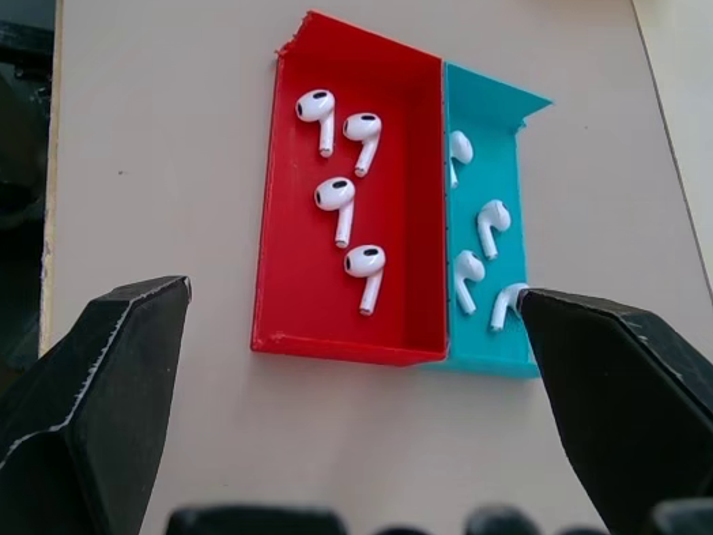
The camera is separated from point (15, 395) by 2.3in.
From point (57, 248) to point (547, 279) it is 9.6in.
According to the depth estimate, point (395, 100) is 11.1in from the camera.
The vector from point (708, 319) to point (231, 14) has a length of 13.5in.
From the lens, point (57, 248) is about 7.7in away.
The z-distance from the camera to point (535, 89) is 13.5in.
